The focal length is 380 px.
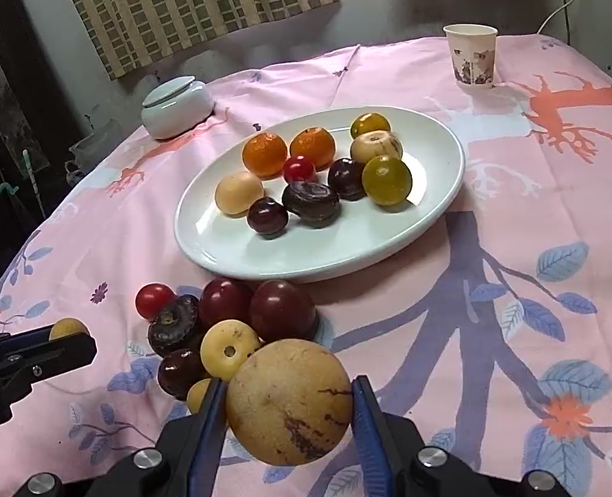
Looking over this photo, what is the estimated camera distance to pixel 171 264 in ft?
1.101

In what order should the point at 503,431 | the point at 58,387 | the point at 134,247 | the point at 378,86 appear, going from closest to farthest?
the point at 503,431
the point at 58,387
the point at 134,247
the point at 378,86

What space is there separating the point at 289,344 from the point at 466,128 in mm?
341

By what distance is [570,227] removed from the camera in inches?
8.77

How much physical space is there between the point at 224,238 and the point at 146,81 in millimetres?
1367

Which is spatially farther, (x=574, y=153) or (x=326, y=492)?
(x=574, y=153)

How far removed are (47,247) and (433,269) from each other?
1.698 ft

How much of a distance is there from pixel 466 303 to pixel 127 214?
1.348 feet

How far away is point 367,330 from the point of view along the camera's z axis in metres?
0.222

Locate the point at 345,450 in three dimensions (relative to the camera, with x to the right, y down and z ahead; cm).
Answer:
(2.1, 10.1, 16.8)

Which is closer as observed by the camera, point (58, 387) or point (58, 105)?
point (58, 387)

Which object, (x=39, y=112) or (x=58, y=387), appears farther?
(x=39, y=112)

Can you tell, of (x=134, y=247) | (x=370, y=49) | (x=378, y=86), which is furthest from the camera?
(x=370, y=49)

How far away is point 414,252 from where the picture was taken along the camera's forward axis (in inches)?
9.98

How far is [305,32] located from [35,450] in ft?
4.214

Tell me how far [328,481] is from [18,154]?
205.0 centimetres

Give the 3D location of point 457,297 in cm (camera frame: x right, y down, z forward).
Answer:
(9.3, 2.9, 21.7)

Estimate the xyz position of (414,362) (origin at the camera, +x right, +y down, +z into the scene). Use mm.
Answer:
(61, 62, 196)

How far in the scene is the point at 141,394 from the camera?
228 mm

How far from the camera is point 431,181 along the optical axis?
0.298 m

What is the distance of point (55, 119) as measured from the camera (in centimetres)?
142.2

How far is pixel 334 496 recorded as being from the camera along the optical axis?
0.152m

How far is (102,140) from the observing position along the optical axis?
113.0 centimetres
